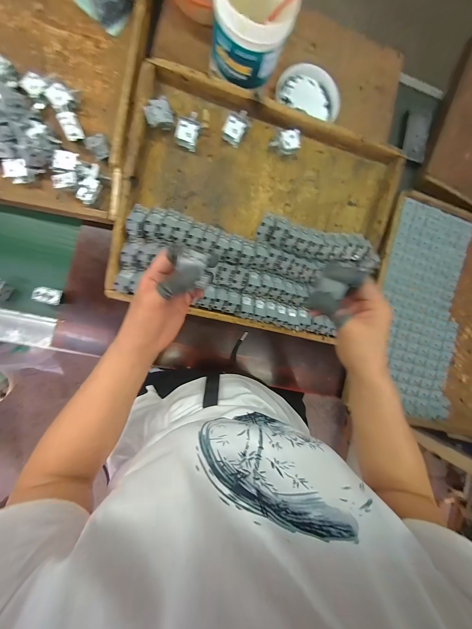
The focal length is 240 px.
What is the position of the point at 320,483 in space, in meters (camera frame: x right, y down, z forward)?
(0.080, 0.160, 0.225)

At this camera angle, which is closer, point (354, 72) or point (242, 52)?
point (242, 52)

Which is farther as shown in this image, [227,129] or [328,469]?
[227,129]

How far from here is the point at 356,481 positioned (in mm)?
242

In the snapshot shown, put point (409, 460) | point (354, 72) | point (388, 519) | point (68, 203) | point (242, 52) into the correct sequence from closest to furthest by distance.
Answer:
point (388, 519) < point (409, 460) < point (242, 52) < point (68, 203) < point (354, 72)

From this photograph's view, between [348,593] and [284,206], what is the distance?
0.505 meters

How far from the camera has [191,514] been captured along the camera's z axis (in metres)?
0.176

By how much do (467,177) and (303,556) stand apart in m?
0.891

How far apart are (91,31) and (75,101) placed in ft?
0.424

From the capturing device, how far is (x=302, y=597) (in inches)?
5.65

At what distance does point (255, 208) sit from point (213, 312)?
22.1 centimetres

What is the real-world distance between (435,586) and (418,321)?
0.487 meters

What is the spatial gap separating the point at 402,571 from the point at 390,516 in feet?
0.159

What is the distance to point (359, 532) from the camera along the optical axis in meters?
0.195

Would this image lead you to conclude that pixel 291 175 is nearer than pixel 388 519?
No

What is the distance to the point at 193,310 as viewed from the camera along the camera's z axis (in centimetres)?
45.0

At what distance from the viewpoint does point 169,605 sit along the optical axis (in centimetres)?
13.4

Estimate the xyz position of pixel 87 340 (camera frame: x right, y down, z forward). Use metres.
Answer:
(-0.288, 0.050, 0.459)

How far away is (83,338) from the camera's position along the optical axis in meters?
0.455

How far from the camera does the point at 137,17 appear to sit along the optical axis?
403 millimetres

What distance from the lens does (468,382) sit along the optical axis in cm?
59.0

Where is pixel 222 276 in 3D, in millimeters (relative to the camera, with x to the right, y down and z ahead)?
(-25, -69, 431)

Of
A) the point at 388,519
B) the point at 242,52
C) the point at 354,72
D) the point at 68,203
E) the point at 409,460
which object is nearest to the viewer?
the point at 388,519
